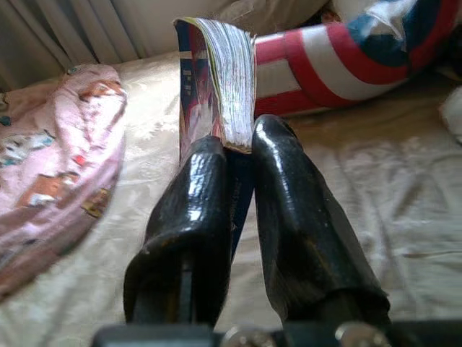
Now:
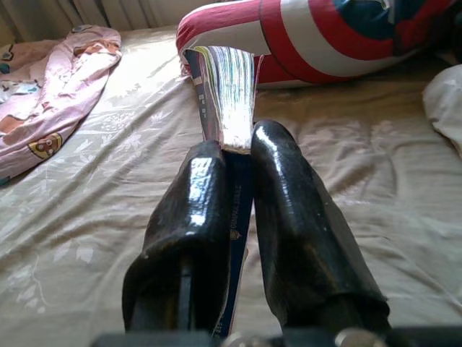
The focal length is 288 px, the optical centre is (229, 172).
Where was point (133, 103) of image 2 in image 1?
[163, 145]
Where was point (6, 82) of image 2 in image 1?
[16, 137]
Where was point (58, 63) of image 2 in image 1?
[67, 110]
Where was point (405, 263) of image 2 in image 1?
out of view
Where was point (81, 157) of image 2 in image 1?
[136, 211]
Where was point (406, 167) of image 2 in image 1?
[447, 181]
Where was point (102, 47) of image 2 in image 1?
[106, 88]
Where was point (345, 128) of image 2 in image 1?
[379, 149]
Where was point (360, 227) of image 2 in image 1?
[435, 245]
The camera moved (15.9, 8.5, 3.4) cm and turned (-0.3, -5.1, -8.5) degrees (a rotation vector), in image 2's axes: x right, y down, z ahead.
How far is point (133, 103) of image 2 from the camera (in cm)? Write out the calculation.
Same point in image 1: (163, 145)
Lens distortion: small
Without the rotation = (163, 145) rotated by (0.3, 5.1, 8.5) degrees = (194, 136)
Disparity in x = 194 − 133 = 61 px
Pixels from centre = 194 − 229 = -35 px
Depth = (focal length × move right − pixels from centre × move ahead) / disparity = (288 × 15.9 − (-35) × 3.4) / 61 = (4579.2 − (-119)) / 61 = 4698.2 / 61 = 77.0 cm
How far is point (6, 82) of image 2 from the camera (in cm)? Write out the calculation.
Same point in image 1: (16, 137)
Lens distortion: small
Without the rotation = (16, 137) rotated by (0.3, 5.1, 8.5) degrees = (60, 110)
Disparity in x = 60 − 6 = 54 px
Pixels from centre = 60 − 229 = -169 px
Depth = (focal length × move right − pixels from centre × move ahead) / disparity = (288 × 15.9 − (-169) × 3.4) / 54 = (4579.2 − (-574.6)) / 54 = 5153.8 / 54 = 95.4 cm
